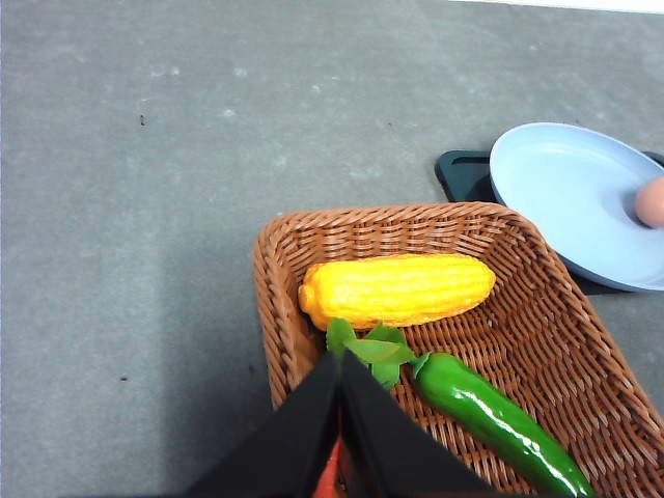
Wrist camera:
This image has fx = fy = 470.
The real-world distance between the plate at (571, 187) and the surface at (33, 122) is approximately 19.6 inches.
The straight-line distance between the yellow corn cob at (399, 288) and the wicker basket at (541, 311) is 4.0 inches.
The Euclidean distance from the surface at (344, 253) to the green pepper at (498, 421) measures 5.5 inches.
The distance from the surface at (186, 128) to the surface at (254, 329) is 8.8 inches.
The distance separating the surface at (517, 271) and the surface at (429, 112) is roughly 9.9 inches.
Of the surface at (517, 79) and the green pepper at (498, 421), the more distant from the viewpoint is the surface at (517, 79).
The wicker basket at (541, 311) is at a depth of 12.2 inches.
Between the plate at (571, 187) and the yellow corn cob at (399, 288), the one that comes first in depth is the yellow corn cob.
